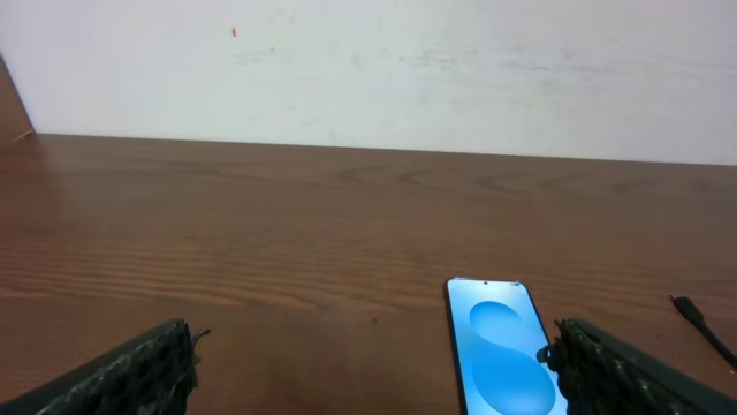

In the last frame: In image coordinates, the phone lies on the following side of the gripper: right.
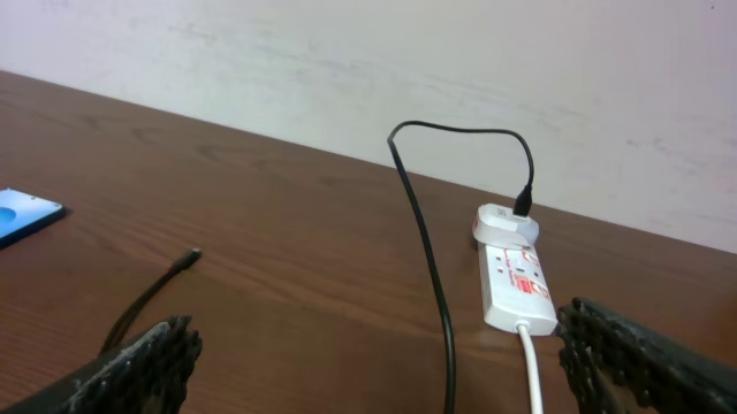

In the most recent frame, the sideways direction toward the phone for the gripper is left.
